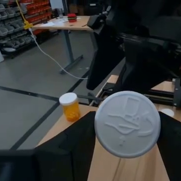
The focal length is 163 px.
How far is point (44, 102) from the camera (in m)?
2.15
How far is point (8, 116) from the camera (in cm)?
197.0
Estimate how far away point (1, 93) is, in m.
2.39
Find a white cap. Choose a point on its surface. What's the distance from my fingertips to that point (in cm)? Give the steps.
Where the fingertips would meet: pixel (127, 120), depth ~ 11.0 cm
White cap: pixel (127, 131), depth ~ 8.8 cm
Ahead = object depth - fingertip depth = 8.8 - 11.0 = -2.2 cm
Right of the fingertips ~ -0.2 cm
Down from the fingertips ~ 0.2 cm
Distance = sqrt(ahead**2 + right**2 + down**2) = sqrt((-2.2)**2 + (-0.2)**2 + 0.2**2) = 2.2 cm
